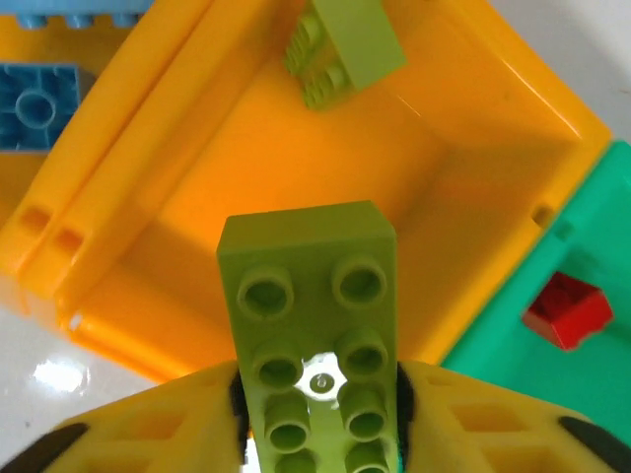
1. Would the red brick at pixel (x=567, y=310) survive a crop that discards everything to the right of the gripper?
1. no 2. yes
1.
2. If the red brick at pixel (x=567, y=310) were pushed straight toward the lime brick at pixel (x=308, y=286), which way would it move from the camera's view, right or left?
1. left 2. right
1.
